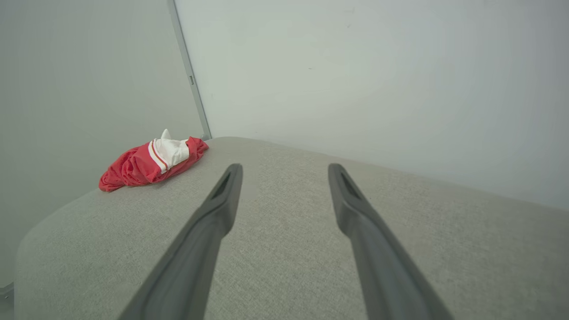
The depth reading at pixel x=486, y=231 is 238 mm.
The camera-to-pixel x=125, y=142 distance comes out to 815 mm.
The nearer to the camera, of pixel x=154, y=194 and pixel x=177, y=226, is pixel x=177, y=226.
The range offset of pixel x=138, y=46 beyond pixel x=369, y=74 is 264 mm.
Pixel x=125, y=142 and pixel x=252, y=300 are 860 mm apart.
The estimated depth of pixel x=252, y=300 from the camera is 202 mm.
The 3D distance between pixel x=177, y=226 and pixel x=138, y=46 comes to 796 mm.
